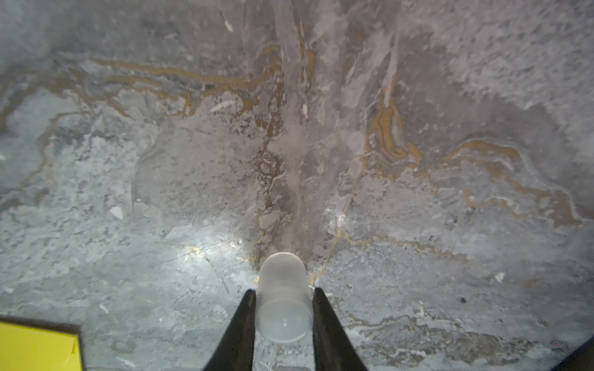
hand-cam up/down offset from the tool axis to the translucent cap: up: 1.4 cm
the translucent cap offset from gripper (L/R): right: 0.1 cm
